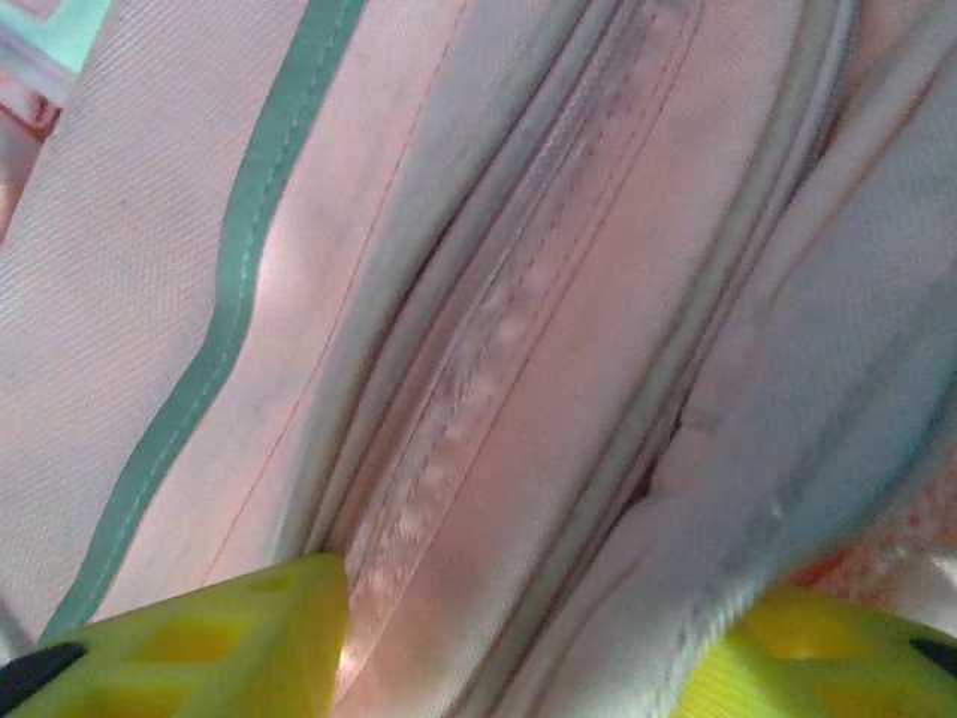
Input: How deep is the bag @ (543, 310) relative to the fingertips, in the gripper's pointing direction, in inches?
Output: 0.4 in more.
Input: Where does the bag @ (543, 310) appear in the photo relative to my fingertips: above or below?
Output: The bag @ (543, 310) appears above the fingertips in the photo.
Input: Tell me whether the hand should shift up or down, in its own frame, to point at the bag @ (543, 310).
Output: Shift up.
